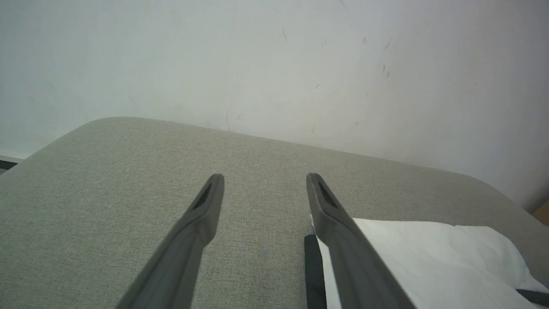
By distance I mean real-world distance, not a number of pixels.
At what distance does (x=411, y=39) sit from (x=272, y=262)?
0.608 m

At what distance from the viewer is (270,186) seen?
0.332m

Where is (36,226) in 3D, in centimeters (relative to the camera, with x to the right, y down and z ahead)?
(-26.0, 8.6, 22.1)

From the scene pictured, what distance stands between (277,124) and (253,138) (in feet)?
0.580

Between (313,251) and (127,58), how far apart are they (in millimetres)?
636

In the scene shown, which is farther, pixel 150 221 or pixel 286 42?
pixel 286 42

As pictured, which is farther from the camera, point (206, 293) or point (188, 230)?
point (206, 293)

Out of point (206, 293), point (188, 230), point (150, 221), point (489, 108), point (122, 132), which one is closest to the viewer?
point (188, 230)

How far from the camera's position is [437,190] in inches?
17.17

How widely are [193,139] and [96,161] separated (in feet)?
0.523

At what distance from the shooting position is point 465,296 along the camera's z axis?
232 mm

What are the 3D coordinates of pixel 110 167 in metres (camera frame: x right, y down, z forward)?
(-0.243, 0.028, 0.316)

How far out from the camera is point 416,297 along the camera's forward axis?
222 millimetres

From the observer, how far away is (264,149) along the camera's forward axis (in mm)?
442

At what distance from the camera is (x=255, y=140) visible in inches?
18.82

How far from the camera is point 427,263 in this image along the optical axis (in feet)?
0.865

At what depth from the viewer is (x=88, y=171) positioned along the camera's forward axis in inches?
11.92

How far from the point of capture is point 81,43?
53.0 cm

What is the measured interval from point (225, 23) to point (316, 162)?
15.48 inches

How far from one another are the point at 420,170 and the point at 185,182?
0.538 m

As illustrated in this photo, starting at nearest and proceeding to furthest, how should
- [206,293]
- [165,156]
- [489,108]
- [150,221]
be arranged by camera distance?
[206,293] < [150,221] < [165,156] < [489,108]

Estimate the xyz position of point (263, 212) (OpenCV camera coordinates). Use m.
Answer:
(-0.012, 0.085, 0.284)
